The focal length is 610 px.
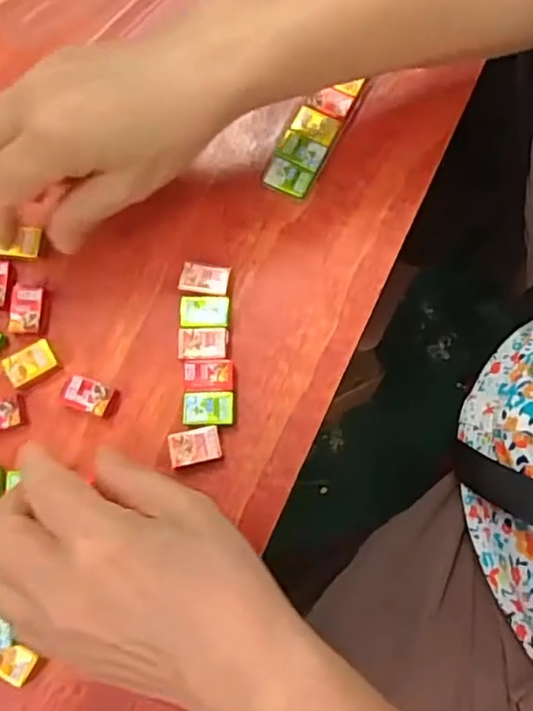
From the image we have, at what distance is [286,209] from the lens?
345mm

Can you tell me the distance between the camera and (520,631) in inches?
13.35

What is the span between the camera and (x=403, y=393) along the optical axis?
99.2 centimetres

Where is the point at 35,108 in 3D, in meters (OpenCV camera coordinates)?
(-0.093, -0.102, 0.267)

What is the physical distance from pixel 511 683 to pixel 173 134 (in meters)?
0.351

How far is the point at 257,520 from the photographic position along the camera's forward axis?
301 mm

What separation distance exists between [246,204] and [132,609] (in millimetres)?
224

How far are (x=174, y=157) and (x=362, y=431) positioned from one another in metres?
0.765

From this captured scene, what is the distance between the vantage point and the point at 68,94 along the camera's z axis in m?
0.266

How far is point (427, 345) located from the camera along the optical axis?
99.4cm

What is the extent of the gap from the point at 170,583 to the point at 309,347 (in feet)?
0.489

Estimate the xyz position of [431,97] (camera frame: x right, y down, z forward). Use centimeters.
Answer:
(9.8, -14.9, 34.8)

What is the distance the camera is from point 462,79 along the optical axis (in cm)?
34.2

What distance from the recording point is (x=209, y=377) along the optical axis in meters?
0.318

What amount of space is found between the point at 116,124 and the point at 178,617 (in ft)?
0.658

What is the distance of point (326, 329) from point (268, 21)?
146 mm

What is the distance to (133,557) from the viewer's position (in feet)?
0.716

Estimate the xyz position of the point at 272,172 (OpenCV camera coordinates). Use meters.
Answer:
(0.006, -0.100, 0.340)
